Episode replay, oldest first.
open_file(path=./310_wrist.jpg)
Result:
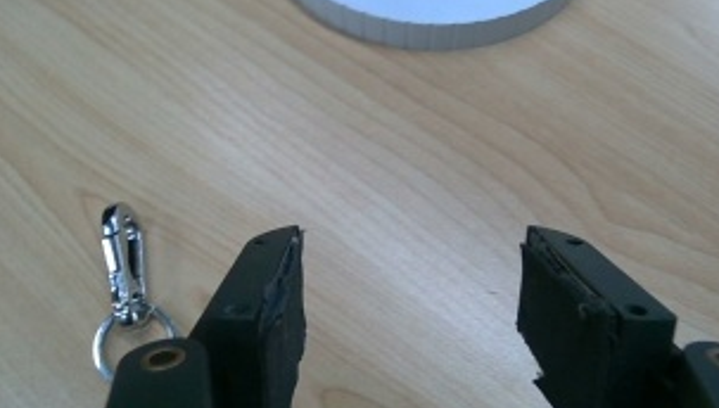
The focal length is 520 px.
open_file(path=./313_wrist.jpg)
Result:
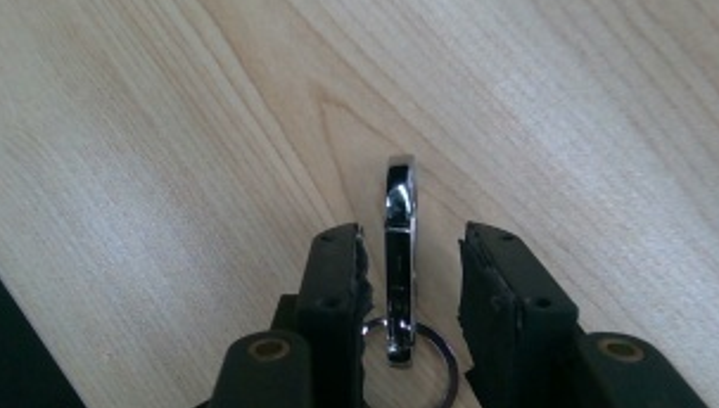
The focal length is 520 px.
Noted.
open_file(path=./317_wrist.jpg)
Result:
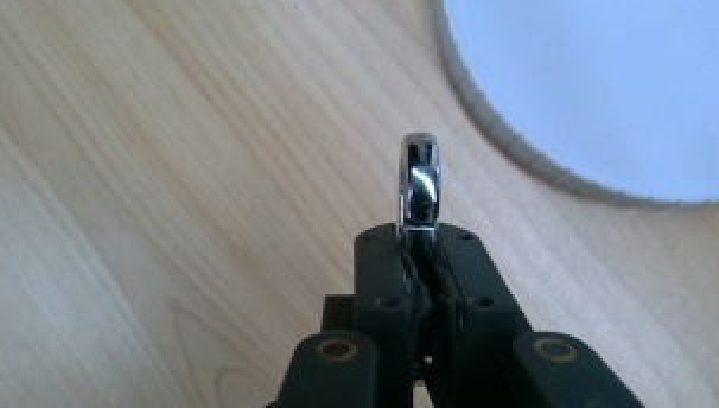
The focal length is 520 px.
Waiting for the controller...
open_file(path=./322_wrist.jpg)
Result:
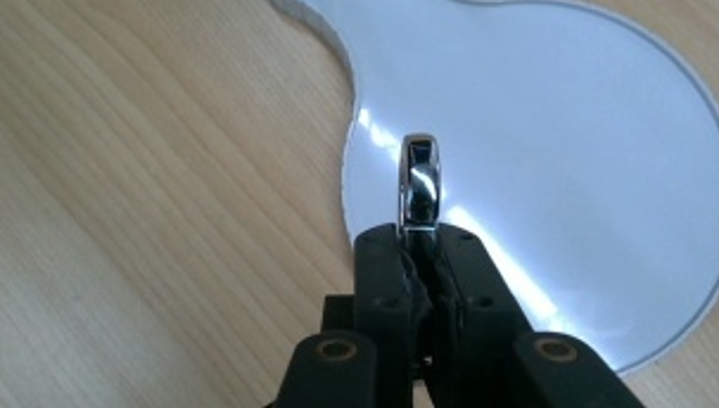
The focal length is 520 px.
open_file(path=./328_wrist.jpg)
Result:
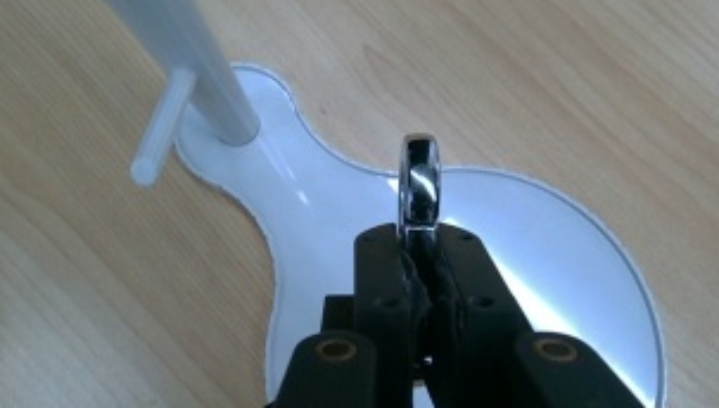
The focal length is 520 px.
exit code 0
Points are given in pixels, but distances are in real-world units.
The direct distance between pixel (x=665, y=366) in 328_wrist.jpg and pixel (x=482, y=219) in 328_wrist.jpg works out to 10 cm.
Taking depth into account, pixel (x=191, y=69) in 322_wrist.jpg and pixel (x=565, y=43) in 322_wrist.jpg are 17 cm apart.
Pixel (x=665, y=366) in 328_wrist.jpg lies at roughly 21 cm from the camera.
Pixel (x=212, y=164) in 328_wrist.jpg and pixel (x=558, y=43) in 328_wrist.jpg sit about 18 cm from each other.
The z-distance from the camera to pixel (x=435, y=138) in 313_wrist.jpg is 13 cm.
